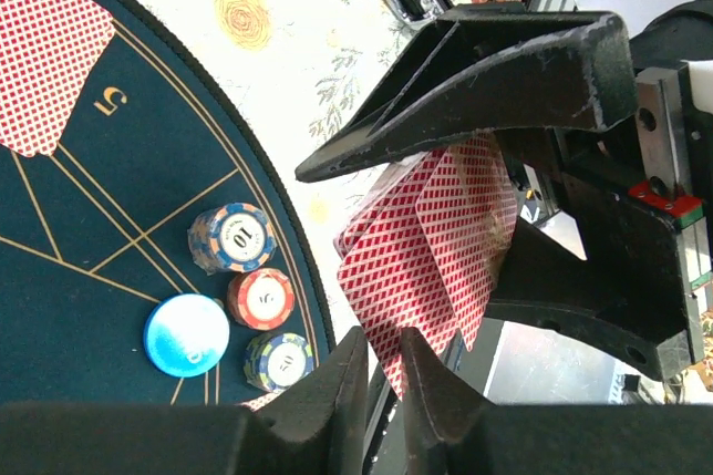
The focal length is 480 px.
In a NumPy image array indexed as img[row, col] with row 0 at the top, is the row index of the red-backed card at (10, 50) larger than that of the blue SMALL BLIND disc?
no
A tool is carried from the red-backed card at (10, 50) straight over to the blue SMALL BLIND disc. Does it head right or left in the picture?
right
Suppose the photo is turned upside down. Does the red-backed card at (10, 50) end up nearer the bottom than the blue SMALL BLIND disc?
yes
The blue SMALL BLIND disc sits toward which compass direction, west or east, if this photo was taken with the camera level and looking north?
west
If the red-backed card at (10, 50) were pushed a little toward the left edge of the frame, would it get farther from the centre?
yes
